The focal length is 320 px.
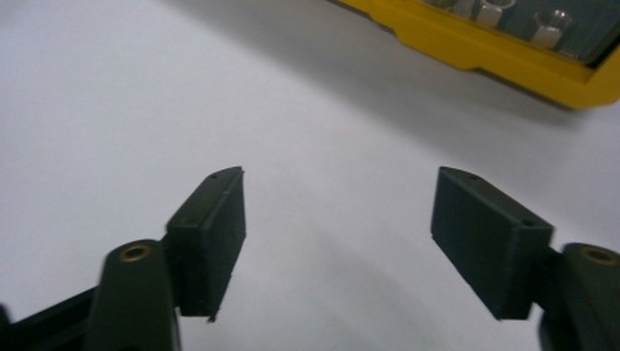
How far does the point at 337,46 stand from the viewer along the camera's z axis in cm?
23.6

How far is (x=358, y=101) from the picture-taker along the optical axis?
20.7 centimetres

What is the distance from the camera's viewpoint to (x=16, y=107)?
22.4 centimetres

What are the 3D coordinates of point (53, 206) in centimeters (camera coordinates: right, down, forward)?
(-14.7, 1.8, 18.1)

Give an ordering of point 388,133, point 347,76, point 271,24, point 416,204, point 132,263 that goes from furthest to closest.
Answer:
point 271,24, point 347,76, point 388,133, point 416,204, point 132,263

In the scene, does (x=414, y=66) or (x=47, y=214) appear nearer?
(x=47, y=214)

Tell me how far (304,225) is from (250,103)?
3.74 inches

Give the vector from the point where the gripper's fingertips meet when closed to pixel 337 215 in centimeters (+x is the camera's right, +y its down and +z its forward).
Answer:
(0.6, 1.5, 5.5)

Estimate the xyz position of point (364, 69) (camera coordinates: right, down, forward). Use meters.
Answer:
(0.039, -0.074, 0.221)

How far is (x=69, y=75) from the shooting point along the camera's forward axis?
239mm

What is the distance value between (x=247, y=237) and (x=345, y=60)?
142mm

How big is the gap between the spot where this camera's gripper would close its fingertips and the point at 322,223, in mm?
57

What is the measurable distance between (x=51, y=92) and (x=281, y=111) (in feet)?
0.565

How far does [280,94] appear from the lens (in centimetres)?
21.5

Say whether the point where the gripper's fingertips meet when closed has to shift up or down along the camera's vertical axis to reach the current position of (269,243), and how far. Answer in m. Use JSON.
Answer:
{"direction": "down", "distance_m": 0.028}

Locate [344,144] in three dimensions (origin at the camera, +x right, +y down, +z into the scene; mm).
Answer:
(21, -18, 191)

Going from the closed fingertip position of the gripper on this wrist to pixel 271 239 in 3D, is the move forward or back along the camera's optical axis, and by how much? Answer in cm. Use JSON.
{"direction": "forward", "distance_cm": 5.1}

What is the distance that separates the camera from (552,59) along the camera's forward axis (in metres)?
0.179

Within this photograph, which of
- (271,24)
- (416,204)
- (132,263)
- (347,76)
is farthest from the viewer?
(271,24)

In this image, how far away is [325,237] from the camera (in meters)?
0.162

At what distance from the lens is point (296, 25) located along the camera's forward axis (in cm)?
25.1

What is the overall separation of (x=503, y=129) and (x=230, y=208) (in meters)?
0.176

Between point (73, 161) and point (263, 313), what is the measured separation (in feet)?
0.505

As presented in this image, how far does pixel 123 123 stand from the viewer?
0.210 m

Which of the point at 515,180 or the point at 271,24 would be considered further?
the point at 271,24

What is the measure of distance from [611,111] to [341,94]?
6.42 inches
